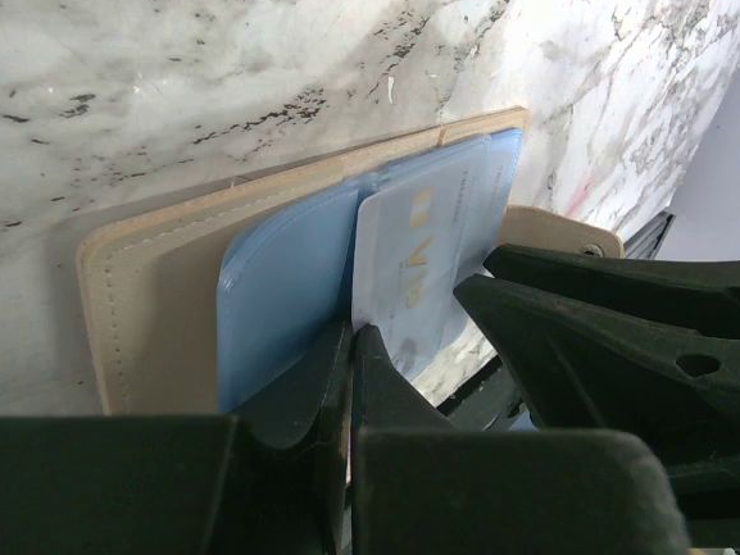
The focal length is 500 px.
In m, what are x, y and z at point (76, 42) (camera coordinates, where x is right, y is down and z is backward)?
(-0.040, -0.032, -0.067)

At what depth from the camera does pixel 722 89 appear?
0.532 m

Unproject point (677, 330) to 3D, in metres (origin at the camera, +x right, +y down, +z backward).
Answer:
(0.087, 0.015, -0.140)

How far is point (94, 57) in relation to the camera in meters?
0.069

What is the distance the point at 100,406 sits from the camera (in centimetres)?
9.9

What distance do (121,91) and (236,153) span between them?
2.5cm

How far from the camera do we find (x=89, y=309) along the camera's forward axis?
84 mm

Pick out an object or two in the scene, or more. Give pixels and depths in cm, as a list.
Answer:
- flat tan leather card holder [151, 294]: 9.2 cm

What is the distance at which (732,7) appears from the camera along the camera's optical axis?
0.377 meters

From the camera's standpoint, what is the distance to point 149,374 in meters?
0.100

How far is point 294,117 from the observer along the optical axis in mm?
102

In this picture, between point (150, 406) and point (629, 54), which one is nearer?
point (150, 406)

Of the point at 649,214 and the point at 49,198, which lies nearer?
the point at 49,198

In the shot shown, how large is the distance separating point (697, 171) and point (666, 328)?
61.8 centimetres

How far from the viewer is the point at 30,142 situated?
68 millimetres

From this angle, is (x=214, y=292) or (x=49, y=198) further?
(x=214, y=292)

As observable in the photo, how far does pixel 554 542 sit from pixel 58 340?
85 mm

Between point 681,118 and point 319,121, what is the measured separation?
1.446 ft
